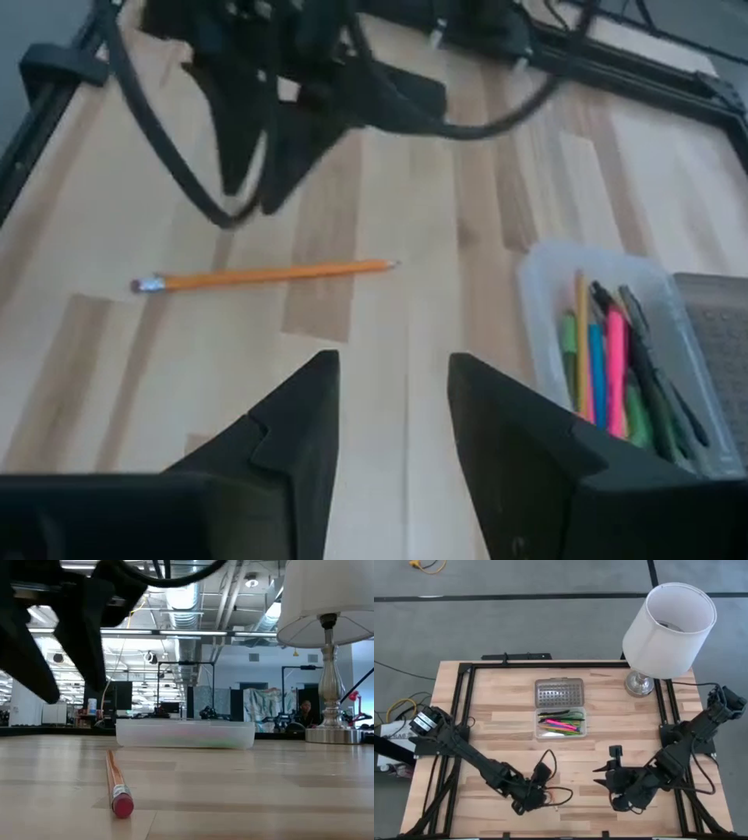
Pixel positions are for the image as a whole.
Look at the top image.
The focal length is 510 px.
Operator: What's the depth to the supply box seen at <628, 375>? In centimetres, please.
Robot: 38.5 centimetres
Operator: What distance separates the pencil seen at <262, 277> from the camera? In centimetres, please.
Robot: 34.3 centimetres
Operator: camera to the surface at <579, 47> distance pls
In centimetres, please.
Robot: 62.6 centimetres
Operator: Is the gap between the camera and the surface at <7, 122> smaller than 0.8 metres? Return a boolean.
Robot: true
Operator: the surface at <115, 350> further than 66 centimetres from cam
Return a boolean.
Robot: false
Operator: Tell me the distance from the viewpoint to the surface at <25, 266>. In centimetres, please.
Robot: 29.6 centimetres
